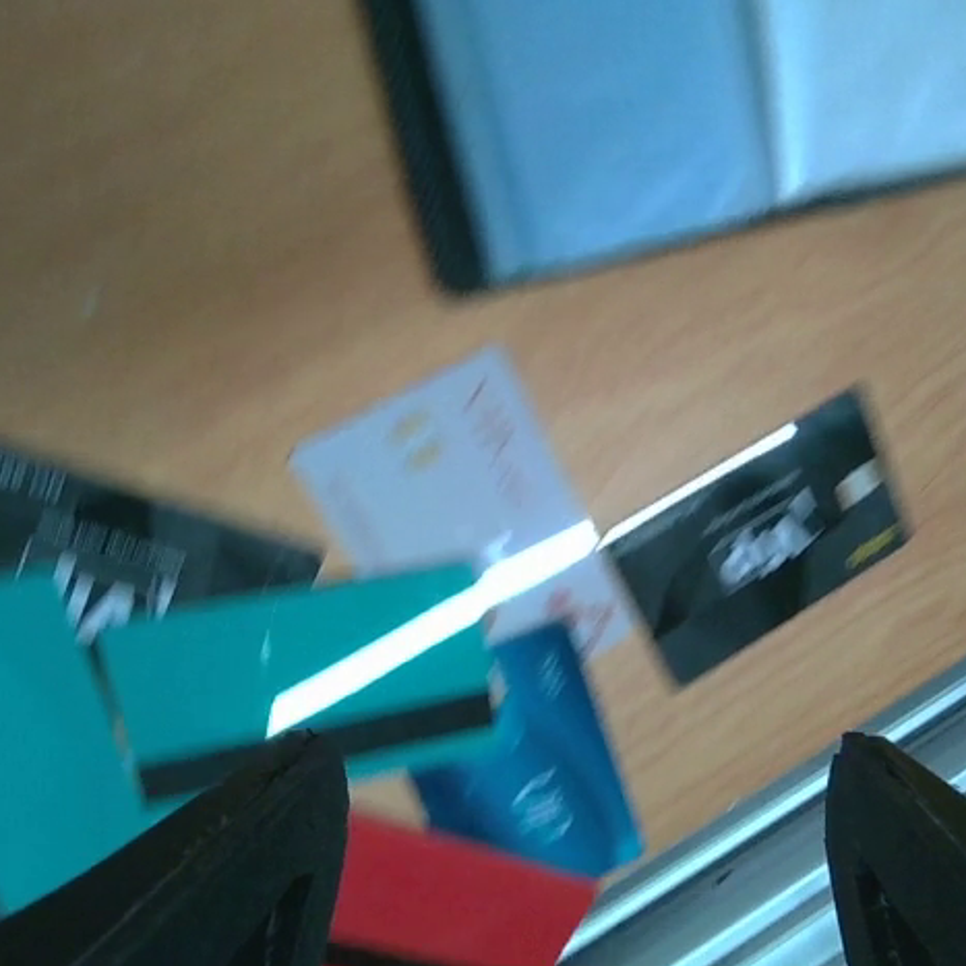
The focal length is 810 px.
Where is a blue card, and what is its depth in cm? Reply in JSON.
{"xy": [536, 766], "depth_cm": 22.0}
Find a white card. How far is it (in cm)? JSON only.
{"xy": [443, 476], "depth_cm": 19.3}
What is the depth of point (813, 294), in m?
0.211
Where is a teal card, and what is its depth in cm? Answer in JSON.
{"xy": [298, 673], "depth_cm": 19.3}
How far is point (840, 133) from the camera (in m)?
0.188
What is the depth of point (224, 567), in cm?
18.2
